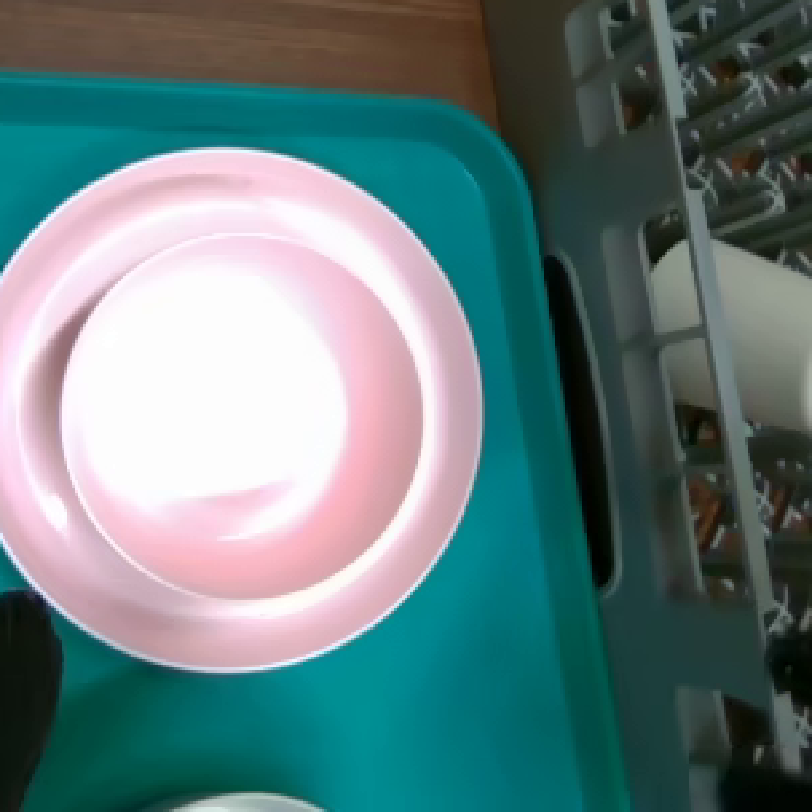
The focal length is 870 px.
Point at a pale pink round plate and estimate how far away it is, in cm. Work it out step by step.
Pixel: (221, 400)
Edge pixels: (223, 151), (223, 668)
Size in pixels = 668 − 151 = 517 px
Physical size ≈ 18.2 cm
Distance from the camera = focal length × physical size ÷ size in pixels = 870 × 18.2 ÷ 517 = 30.6 cm
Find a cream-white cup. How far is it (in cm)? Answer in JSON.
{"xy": [805, 330], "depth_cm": 33.6}
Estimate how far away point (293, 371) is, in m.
0.33
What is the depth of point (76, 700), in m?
0.28
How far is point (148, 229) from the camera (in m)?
0.31
